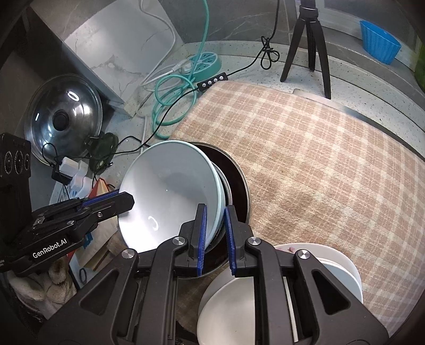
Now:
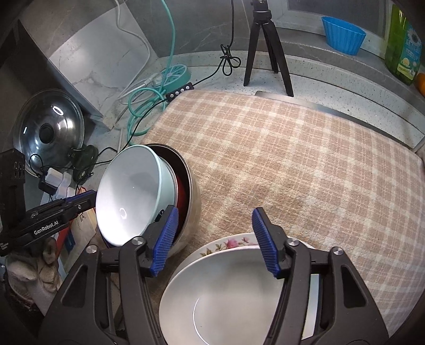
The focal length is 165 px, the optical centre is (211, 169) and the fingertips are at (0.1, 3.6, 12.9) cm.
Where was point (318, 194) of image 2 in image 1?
[355, 205]
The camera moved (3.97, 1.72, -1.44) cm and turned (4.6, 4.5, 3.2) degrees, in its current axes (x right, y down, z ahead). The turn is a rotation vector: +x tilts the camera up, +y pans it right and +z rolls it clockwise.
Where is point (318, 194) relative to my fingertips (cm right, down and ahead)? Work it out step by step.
Match in image 1: (355, 205)
Lens distortion: too large to triangulate
Depth ≈ 16.4 cm
Right of the camera ≈ 12.7 cm
Down from the camera ≈ 3.0 cm
From the fingertips = (right, down, depth) - fingertips = (12.7, 3.0, 16.4) - (0.1, 3.6, 12.9) = (12.6, -0.6, 3.5) cm
Would closing now pinch that exact spot? no
